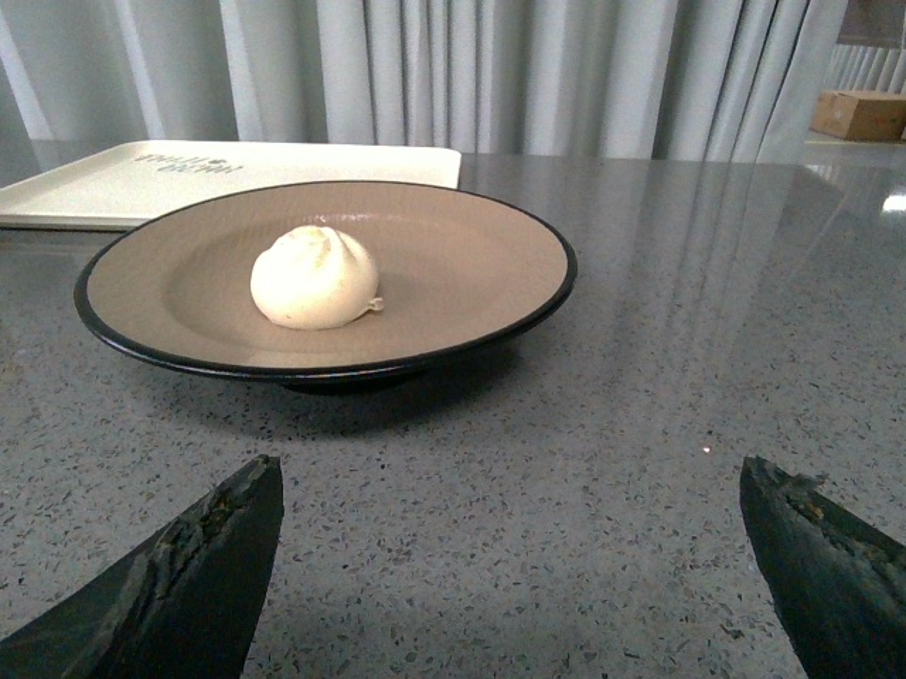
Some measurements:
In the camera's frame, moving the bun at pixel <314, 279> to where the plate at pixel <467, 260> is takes 65 mm right, 19 mm up and 73 mm forward.
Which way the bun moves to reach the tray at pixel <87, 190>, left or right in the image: left.
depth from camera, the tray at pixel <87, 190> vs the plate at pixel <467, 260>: farther
